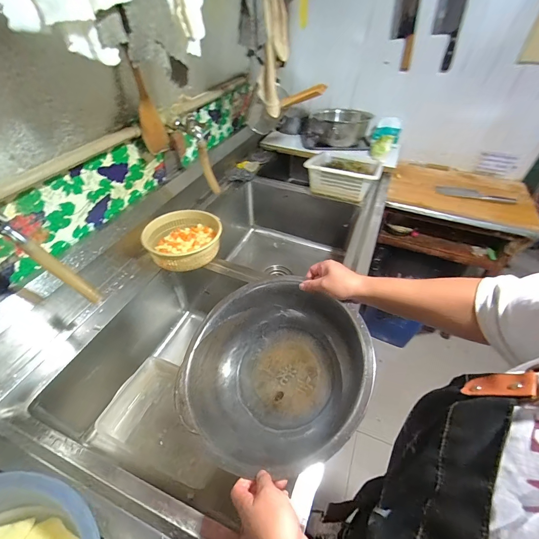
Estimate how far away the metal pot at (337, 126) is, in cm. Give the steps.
Endpoints: (303, 128), (368, 129)
Real span ≈ 29.2 cm
Span in the image = sqrt((368 - 303)^2 + (129 - 128)^2) = 65 px
Focal length ≈ 300 px
Distance from the camera = focal length * real span / span in the image = 300 * 29.2 / 65 = 134.8 cm
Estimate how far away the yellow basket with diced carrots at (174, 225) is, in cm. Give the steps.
Endpoints: (140, 240), (220, 240)
Real span ≈ 21.8 cm
Span in the image = 220 - 140 = 80 px
Distance from the camera = focal length * real span / span in the image = 300 * 21.8 / 80 = 81.8 cm
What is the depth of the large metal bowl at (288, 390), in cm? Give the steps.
Endpoints: (279, 277), (279, 479)
Real span ≈ 35.1 cm
Span in the image = 479 - 277 = 202 px
Distance from the camera = focal length * real span / span in the image = 300 * 35.1 / 202 = 52.1 cm
